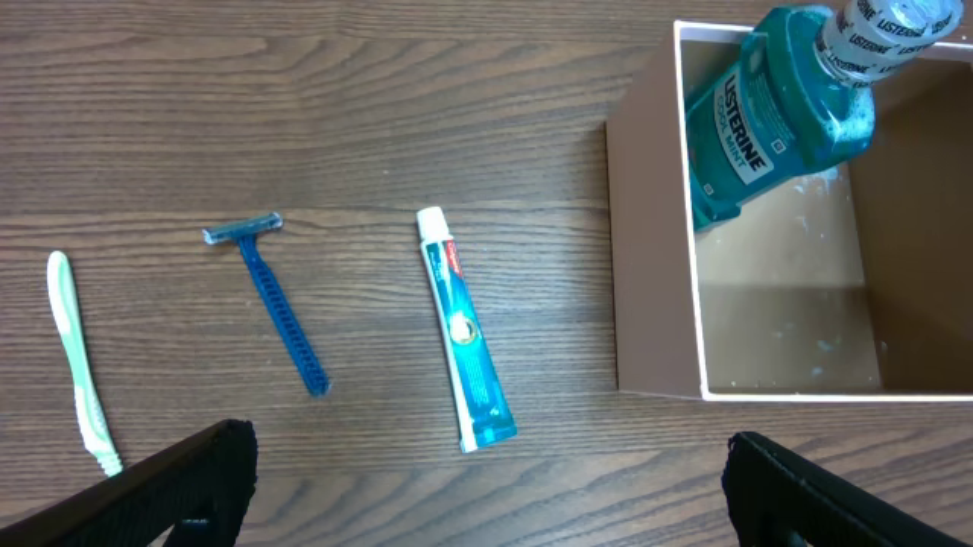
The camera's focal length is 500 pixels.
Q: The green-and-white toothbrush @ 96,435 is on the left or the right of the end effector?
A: The green-and-white toothbrush @ 96,435 lies to the gripper's left.
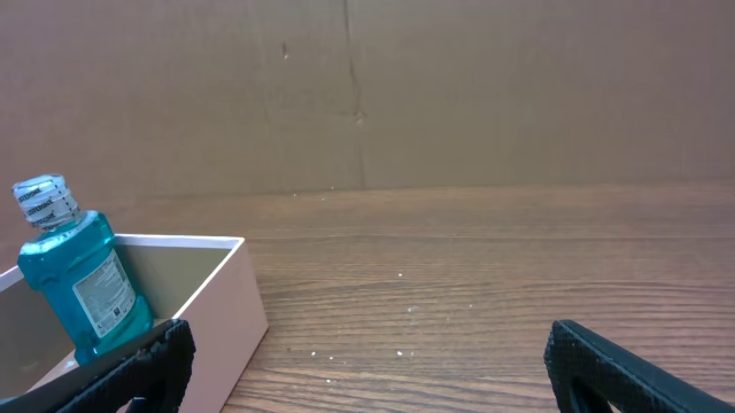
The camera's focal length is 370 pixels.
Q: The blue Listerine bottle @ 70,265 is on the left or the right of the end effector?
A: The blue Listerine bottle @ 70,265 lies to the gripper's left.
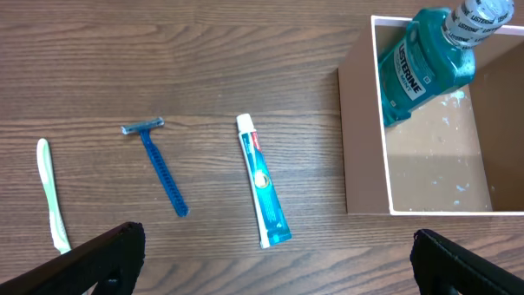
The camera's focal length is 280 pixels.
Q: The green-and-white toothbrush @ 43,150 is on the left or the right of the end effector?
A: The green-and-white toothbrush @ 43,150 lies to the gripper's left.
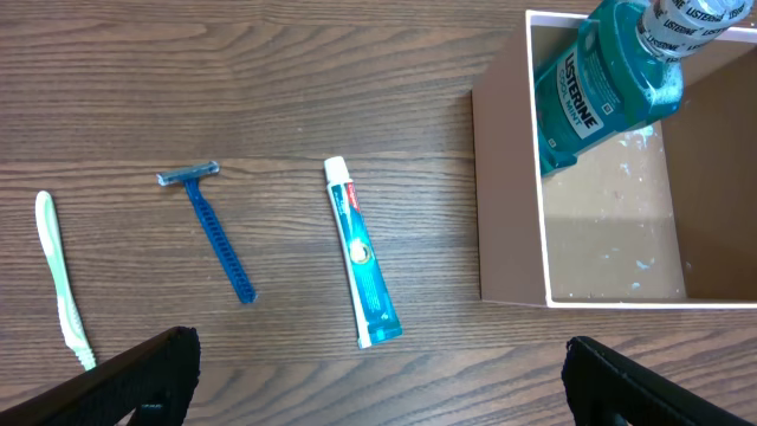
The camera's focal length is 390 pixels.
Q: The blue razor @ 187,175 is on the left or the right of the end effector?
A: The blue razor @ 187,175 lies to the gripper's left.
